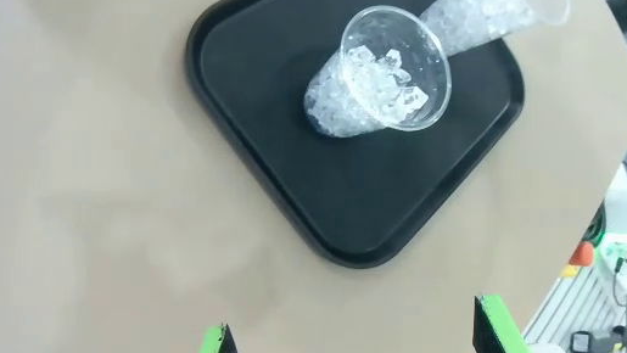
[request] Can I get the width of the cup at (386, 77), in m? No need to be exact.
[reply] 0.10 meters.
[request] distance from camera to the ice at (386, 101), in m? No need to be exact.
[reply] 0.32 meters.
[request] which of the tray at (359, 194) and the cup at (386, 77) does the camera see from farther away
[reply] The tray.
